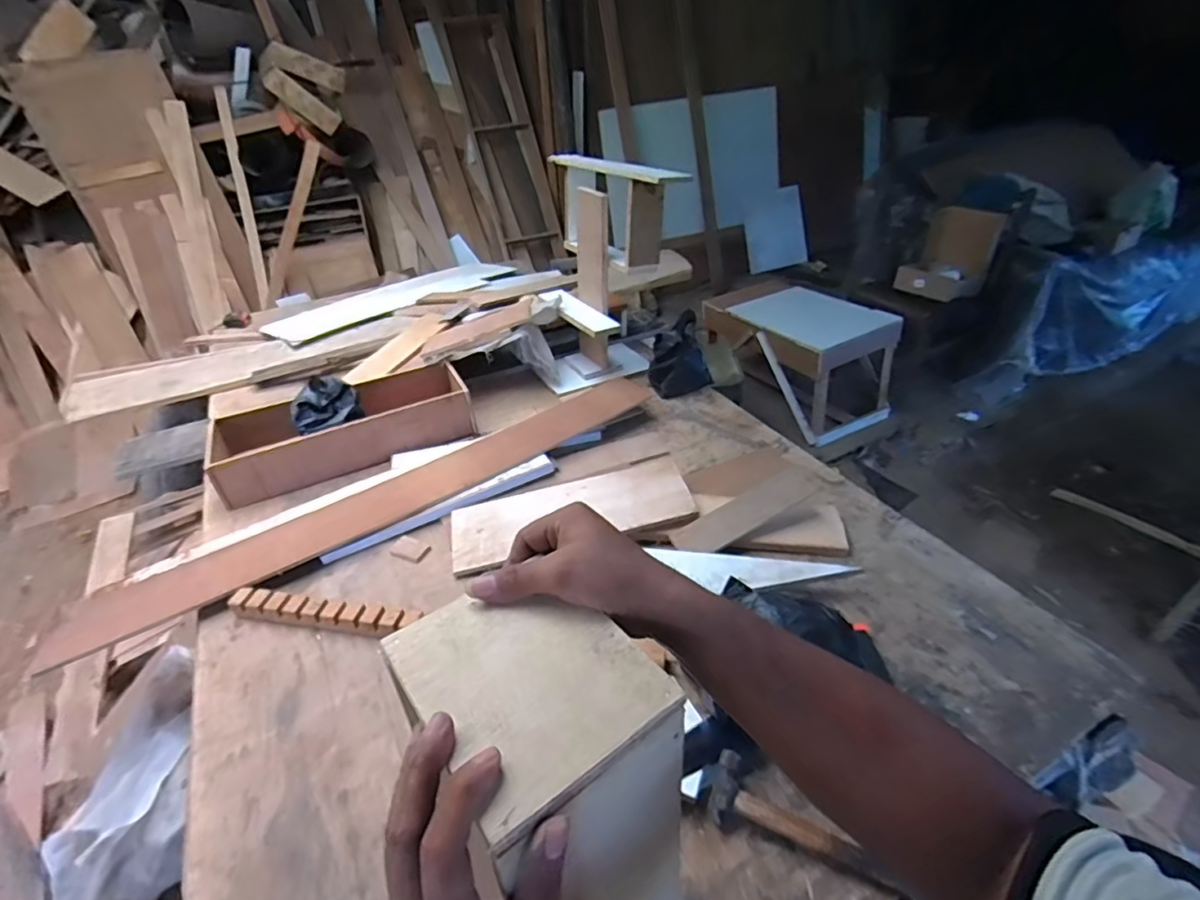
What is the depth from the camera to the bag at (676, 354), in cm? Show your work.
Opposite edges: (684, 310), (704, 387)
Actual size across the view: about 20.9 cm
Size in the image = sqrt((704 - 684)^2 + (387 - 310)^2) = 80 px
Focal length: about 570 px
Depth = focal length * actual size / size in the image = 570 * 20.9 / 80 = 148.9 cm
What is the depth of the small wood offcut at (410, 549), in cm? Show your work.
Opposite edges: (393, 542), (426, 555)
Actual size across the view: about 6.7 cm
Size in the image = sqrt((426 - 393)^2 + (555 - 542)^2) = 35 px
Depth = focal length * actual size / size in the image = 570 * 6.7 / 35 = 109.1 cm
